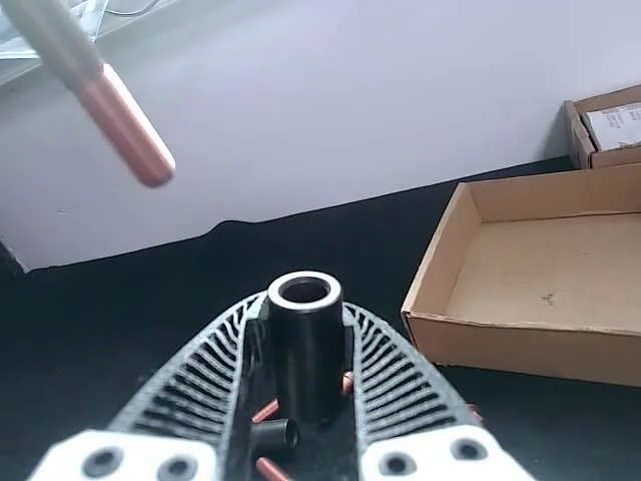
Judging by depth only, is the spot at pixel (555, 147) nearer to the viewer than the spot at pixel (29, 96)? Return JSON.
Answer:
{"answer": true}
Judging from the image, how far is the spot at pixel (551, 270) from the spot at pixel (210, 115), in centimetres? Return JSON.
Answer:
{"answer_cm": 37.4}
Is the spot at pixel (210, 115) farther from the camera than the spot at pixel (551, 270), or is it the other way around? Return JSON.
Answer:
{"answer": "spot at pixel (210, 115)"}
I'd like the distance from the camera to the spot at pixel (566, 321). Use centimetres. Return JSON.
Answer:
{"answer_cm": 26.5}
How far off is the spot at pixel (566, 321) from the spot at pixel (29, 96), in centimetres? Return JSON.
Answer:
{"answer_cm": 60.3}
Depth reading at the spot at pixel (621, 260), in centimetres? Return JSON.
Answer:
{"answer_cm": 28.8}
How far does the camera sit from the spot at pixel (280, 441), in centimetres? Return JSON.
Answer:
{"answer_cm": 25.7}
